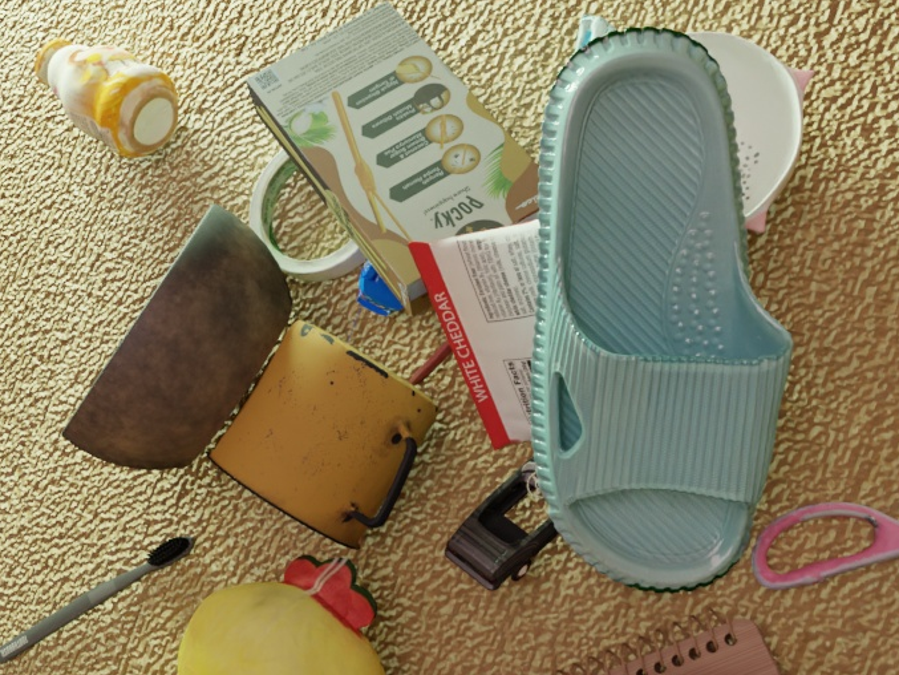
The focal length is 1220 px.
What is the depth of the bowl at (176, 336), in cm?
70.9
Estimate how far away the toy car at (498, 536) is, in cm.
64.1
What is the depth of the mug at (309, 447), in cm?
67.2
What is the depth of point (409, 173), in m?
0.692
